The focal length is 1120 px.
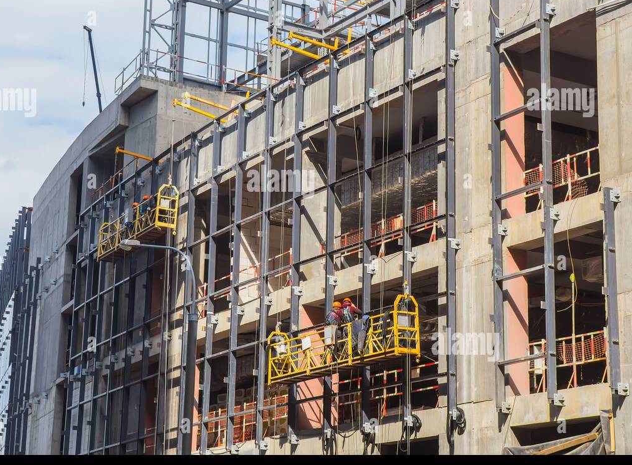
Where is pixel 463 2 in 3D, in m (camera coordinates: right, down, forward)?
(4.18, -6.51, 31.90)

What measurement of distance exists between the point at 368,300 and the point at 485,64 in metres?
7.74

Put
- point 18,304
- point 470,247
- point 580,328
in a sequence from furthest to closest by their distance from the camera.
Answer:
1. point 18,304
2. point 580,328
3. point 470,247

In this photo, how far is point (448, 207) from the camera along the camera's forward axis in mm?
30903

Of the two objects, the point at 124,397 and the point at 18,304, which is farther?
the point at 18,304

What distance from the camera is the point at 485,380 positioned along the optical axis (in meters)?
28.9

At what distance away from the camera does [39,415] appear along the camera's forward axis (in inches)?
2470

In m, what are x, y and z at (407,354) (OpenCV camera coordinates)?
(2.44, 3.25, 30.19)

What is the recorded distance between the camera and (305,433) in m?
35.9

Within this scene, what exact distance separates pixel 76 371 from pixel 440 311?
29.3m

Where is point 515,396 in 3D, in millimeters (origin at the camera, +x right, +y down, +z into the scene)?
(4931, 4043, 28001)

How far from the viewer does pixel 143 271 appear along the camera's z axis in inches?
1911

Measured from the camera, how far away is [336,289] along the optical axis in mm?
35422

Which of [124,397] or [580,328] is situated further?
[124,397]

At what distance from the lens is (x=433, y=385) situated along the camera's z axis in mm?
36456

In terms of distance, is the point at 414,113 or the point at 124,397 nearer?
the point at 414,113

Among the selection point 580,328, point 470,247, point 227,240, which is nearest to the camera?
point 470,247

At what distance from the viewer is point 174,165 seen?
47663 mm

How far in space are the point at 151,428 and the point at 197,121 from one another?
15024 mm

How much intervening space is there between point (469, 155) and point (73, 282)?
33.2m

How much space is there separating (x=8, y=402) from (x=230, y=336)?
4035 cm

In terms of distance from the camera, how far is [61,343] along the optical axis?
193ft

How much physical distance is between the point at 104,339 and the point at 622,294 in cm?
3124
